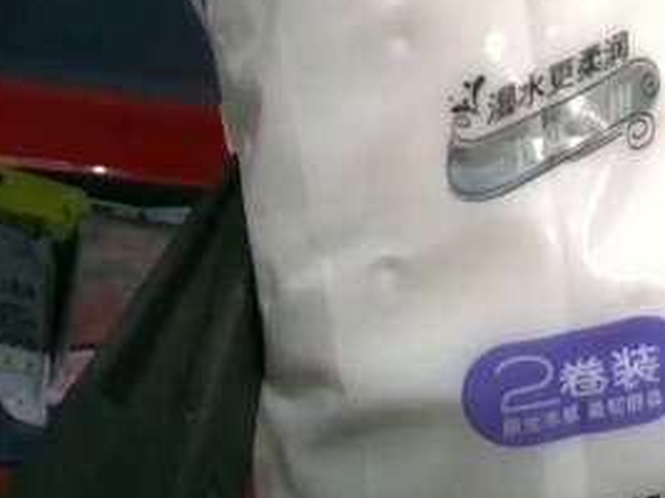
| camera proximity the spot at pixel (31,404) vs the spot at pixel (98,160) | spot at pixel (98,160) |
| camera proximity the spot at pixel (53,314) vs the spot at pixel (63,6) | spot at pixel (63,6) |
| camera proximity the spot at pixel (66,48) vs the spot at pixel (85,307) | spot at pixel (66,48) |
| estimated 3D distance, the spot at pixel (63,6) to the spot at pixel (85,307) (m) | 0.404 |
| 3D distance between the spot at pixel (38,292) and the spot at pixel (31,404) (m) | 0.101 |
| range to the spot at pixel (38,292) (m) | 0.759 |
| the spot at pixel (53,314) / the spot at pixel (66,48) distance (m) | 0.423 |
